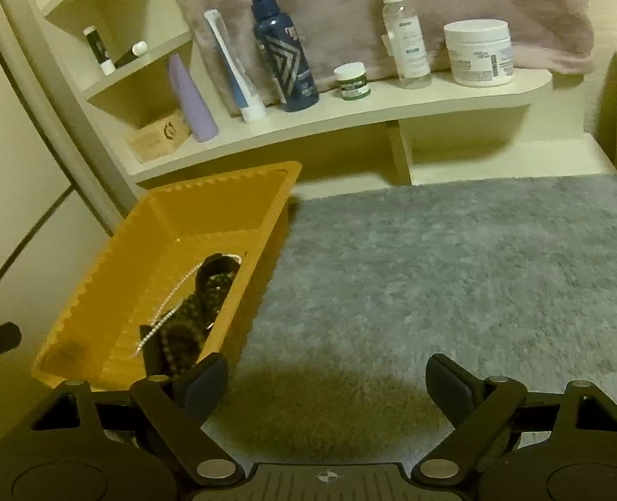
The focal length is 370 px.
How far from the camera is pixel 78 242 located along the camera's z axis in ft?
1.789

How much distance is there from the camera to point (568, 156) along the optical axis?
34.7cm

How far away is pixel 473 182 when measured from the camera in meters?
0.351

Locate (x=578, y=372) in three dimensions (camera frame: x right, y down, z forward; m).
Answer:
(0.169, 0.075, 0.186)

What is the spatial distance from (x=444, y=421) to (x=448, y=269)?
12.6 cm

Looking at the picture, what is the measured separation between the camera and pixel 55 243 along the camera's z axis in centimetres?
50.3

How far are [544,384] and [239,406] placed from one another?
0.690 ft

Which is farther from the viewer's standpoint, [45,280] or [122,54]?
[45,280]

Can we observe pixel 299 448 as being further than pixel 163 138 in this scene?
No

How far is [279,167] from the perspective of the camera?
37.3 centimetres

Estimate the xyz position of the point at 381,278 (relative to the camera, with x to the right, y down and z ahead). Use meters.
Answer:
(0.059, 0.023, 0.306)

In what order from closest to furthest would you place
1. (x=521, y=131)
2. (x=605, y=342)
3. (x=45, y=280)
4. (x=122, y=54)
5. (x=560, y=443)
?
(x=560, y=443) < (x=605, y=342) < (x=521, y=131) < (x=122, y=54) < (x=45, y=280)

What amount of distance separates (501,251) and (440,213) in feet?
0.244

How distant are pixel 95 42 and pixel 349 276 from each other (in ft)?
1.319

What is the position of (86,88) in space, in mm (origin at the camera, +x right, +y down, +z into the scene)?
(-272, -200, 376)

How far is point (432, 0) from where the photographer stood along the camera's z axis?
0.303 meters

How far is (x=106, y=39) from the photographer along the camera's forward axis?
0.398 metres

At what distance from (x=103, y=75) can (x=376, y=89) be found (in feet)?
1.109

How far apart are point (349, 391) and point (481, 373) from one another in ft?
0.289

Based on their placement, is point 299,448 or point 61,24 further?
point 61,24

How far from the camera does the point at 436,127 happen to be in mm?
414

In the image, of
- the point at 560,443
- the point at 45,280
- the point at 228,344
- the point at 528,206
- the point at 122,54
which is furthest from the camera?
the point at 45,280

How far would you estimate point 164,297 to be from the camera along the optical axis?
1.264 ft
